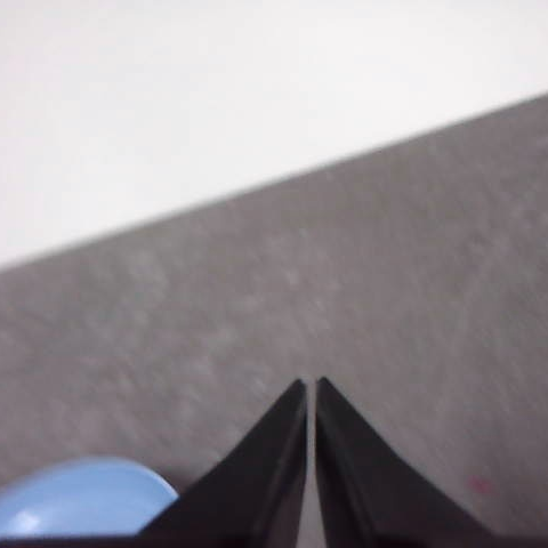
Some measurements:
- How far from the tips of my gripper is the blue plate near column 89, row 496? Report lengths in inches. No need to be exact.
- 10 in
